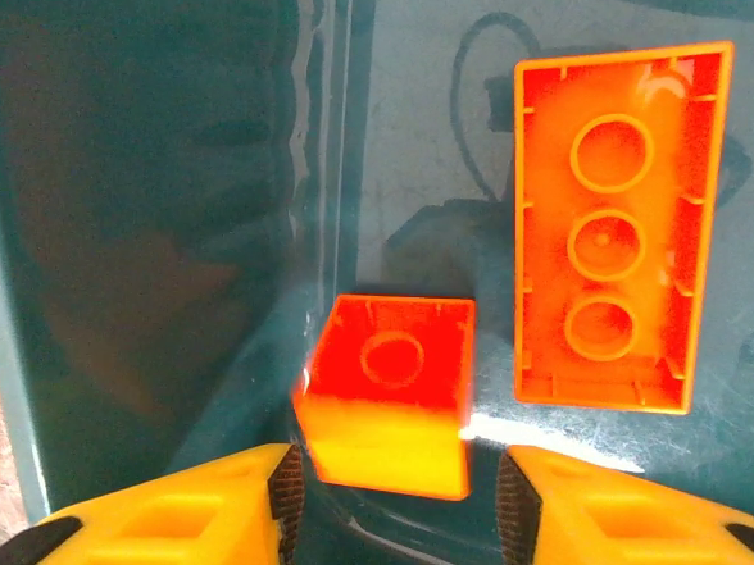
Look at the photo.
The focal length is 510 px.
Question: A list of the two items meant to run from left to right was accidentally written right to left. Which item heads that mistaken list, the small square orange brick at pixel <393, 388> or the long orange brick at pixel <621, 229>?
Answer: the long orange brick

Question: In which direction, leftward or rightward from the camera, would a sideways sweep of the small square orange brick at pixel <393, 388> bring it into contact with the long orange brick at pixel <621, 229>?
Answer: rightward

